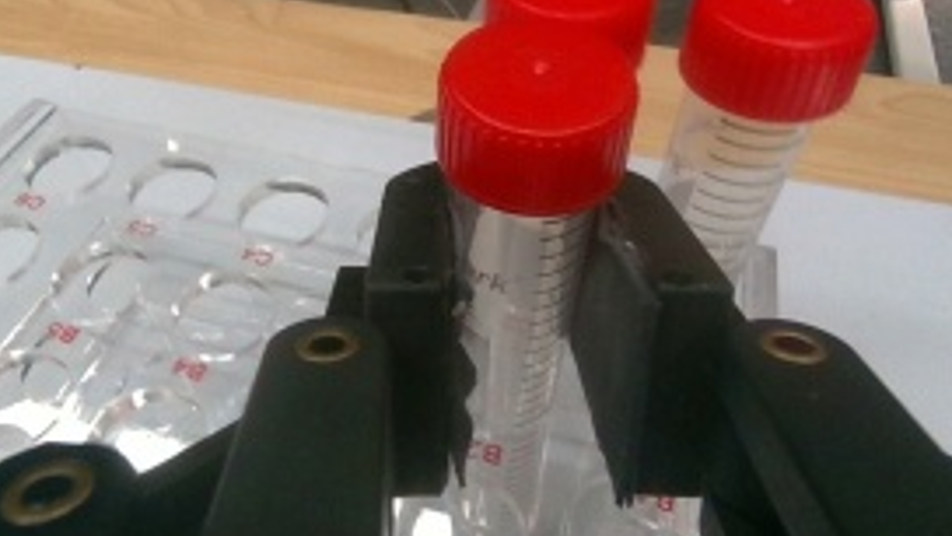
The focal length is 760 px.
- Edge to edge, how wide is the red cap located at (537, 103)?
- 1.7 cm.
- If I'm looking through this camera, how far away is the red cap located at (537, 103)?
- 6.5 cm.
